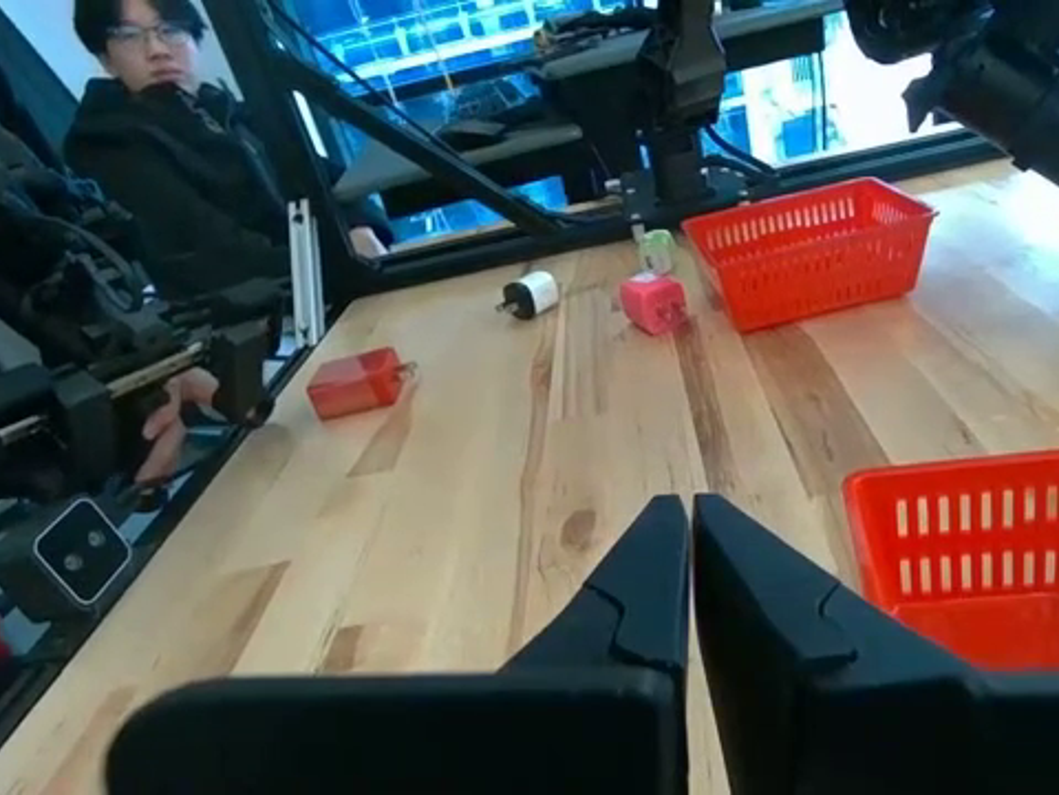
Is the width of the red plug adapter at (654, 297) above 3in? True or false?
False
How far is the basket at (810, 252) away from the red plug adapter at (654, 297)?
4.4in
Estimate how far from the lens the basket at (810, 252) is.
18.1in
